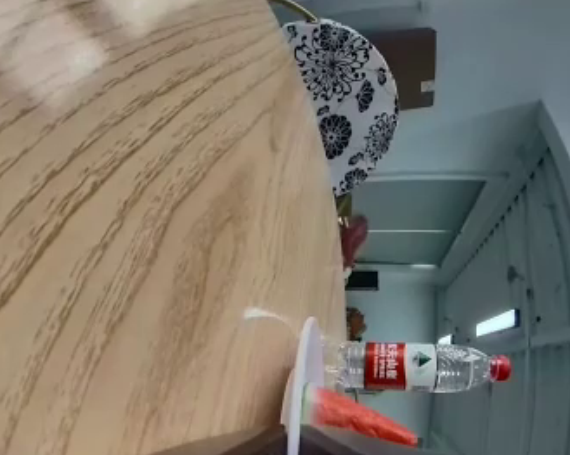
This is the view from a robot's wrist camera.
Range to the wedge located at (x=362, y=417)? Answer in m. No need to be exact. 0.10 m
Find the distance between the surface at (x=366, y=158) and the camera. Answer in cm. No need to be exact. 60 cm
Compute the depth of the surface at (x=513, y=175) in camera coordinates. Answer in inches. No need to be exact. 96 in
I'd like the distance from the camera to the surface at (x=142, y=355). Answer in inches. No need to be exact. 2 in
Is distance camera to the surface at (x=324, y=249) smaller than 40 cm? yes
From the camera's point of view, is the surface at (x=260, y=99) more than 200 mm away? no
